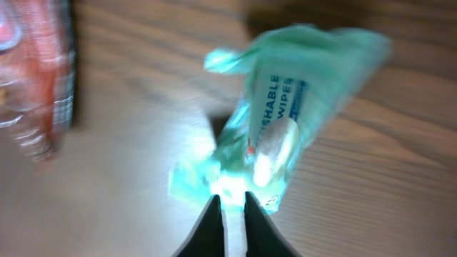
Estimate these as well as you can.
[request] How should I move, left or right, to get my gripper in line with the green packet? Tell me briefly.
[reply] Right, I think.
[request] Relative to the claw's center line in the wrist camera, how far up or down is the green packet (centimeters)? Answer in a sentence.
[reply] It's 5.3 cm up.
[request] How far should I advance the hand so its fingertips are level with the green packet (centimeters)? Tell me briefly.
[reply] Around 3.1 cm to go.
